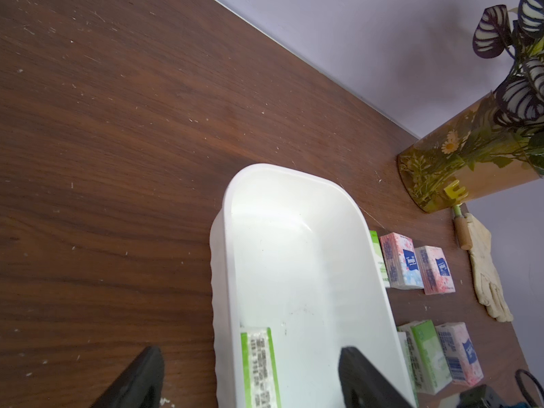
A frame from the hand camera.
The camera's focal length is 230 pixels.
How far away from the viewer does point (73,290) sit in millimetres?
140 mm
what is distance between point (73,290) and point (240,76)
In millimetres, please.
295 mm
Quick one: depth of point (60,242) in millimetres?
145 mm
Distance from point (60,242) to point (222,103) in millimetres?
211 mm
which is deeper point (392,136) or point (337,61)
Point (392,136)
Can you tell how far point (222,103) is from the camera in millimetres?
282 mm
